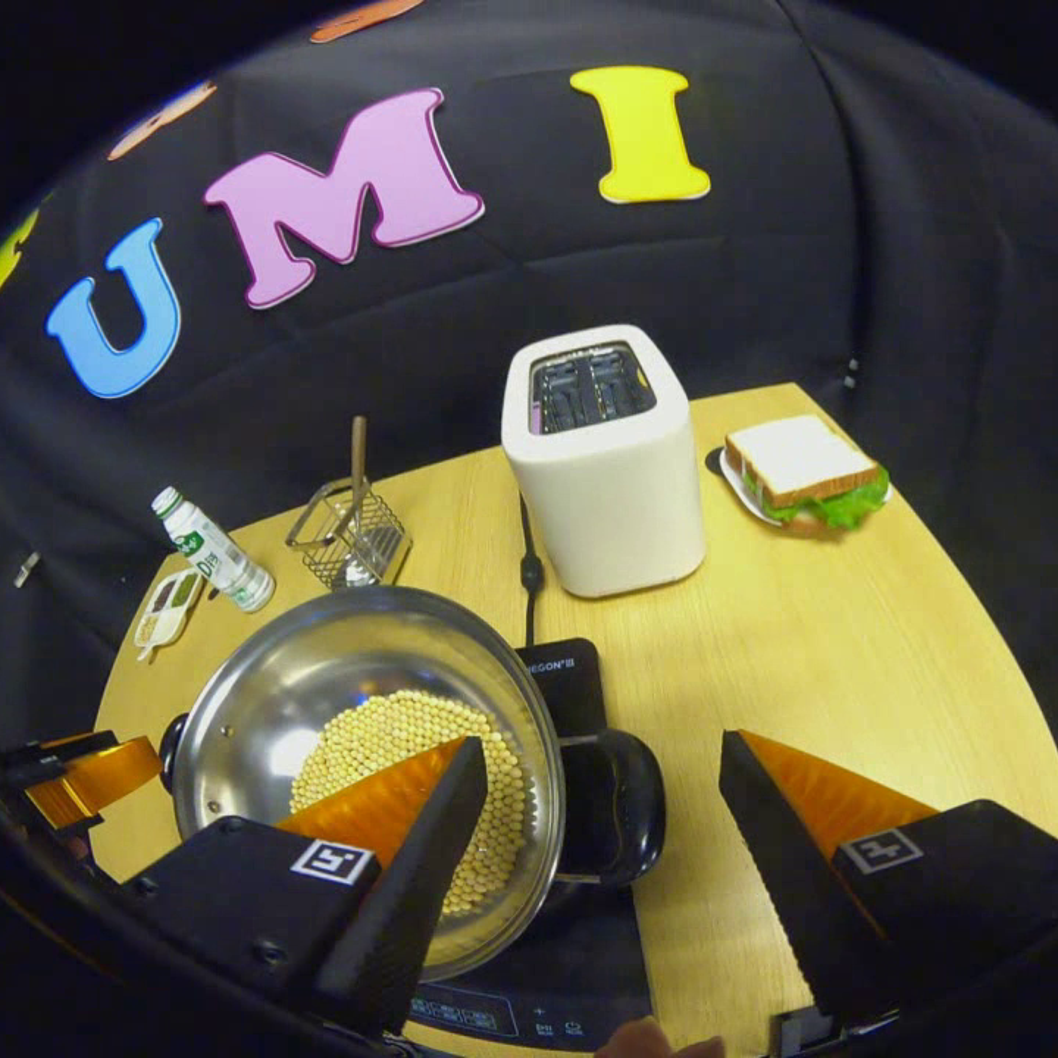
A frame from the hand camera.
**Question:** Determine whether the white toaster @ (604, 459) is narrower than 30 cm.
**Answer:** yes

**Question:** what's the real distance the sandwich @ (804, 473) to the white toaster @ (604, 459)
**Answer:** approximately 18.8 cm

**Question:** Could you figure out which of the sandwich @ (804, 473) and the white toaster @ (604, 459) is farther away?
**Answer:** the sandwich

